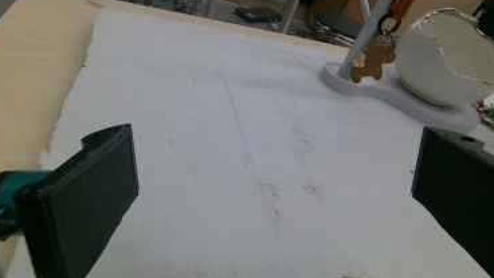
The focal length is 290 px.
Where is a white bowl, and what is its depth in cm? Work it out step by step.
Pixel: (447, 67)
Opposite edges: (414, 23), (481, 99)
Span in the image = sqrt((481 - 414)^2 + (99 - 23)^2) = 101 px
True span: about 12.7 cm
Depth = focal length * true span / span in the image = 290 * 12.7 / 101 = 36.5 cm
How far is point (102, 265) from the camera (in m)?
0.14
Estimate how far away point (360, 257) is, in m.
0.19
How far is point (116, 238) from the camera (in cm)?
15.6
